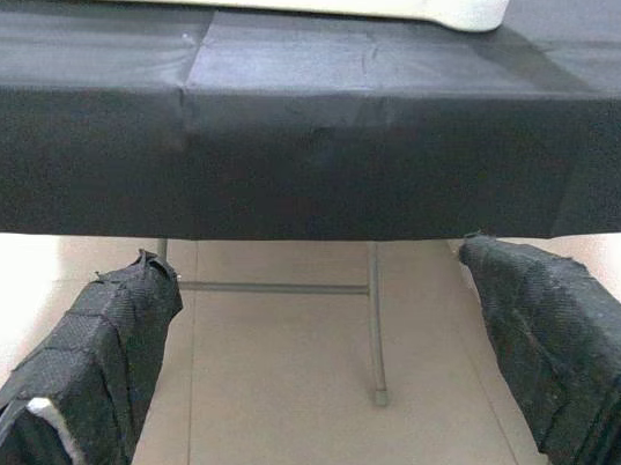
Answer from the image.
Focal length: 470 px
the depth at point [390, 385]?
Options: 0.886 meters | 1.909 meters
0.886 meters
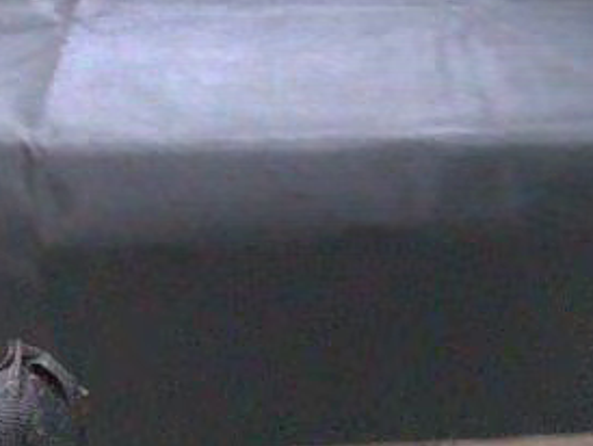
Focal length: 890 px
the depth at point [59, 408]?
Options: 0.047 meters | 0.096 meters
0.096 meters
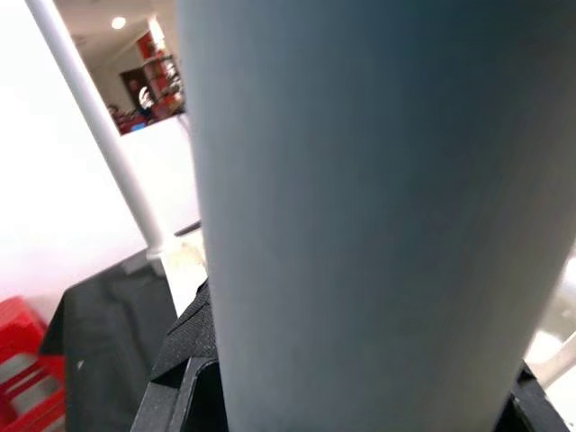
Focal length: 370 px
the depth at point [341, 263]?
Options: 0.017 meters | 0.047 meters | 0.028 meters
0.047 meters
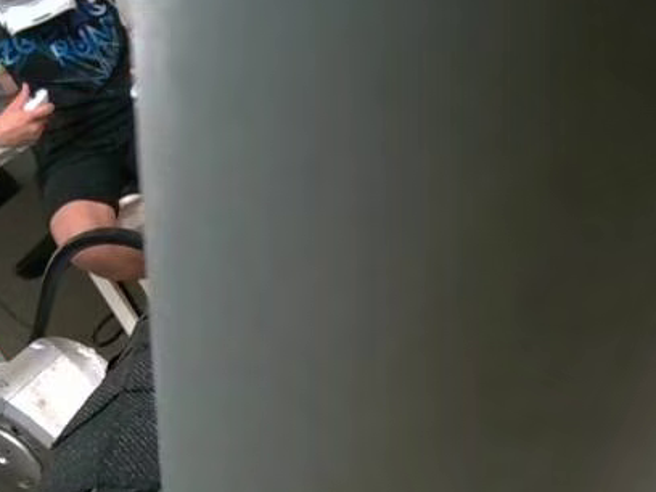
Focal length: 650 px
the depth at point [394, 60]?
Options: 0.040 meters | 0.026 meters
0.040 meters
